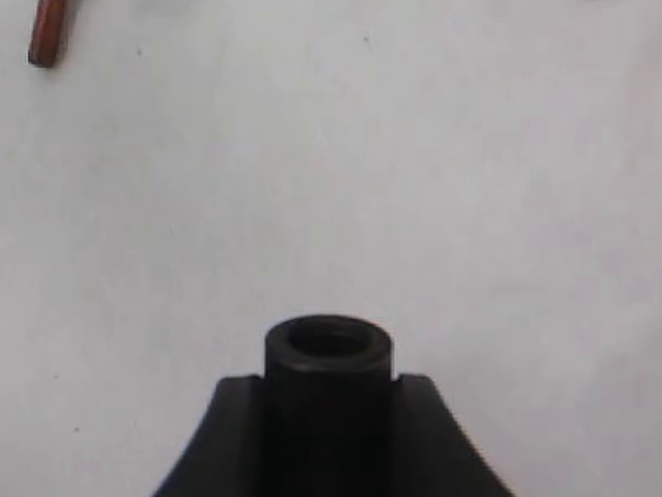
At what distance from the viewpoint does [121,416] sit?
0.257 m

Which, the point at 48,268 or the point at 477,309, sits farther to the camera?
the point at 48,268

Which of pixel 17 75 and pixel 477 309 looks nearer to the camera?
pixel 477 309

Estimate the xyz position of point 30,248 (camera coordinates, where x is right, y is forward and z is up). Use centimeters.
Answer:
(-10.3, 27.7, 0.0)

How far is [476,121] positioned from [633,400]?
0.298 feet

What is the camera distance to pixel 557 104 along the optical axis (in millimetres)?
243

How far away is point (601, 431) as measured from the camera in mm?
223

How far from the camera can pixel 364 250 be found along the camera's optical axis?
24.8 cm

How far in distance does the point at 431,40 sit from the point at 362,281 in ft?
0.265

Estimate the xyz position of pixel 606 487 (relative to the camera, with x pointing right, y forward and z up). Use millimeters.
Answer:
(72, 220, -63)

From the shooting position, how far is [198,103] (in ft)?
0.893

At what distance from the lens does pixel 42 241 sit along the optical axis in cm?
27.6

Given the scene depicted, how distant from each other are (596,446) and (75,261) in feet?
0.561

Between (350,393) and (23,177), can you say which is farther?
(23,177)

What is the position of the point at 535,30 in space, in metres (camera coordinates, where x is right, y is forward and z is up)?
(0.064, 0.249, 0.068)

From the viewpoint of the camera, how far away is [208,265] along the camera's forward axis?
0.260 metres

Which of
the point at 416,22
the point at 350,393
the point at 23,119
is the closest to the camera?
the point at 350,393

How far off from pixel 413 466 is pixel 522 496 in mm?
146

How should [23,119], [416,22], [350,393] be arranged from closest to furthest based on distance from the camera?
1. [350,393]
2. [416,22]
3. [23,119]

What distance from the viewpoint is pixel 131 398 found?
0.845 feet

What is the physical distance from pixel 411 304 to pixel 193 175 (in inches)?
3.33

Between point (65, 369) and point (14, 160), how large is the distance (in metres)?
0.078

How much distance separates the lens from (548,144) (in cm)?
24.1
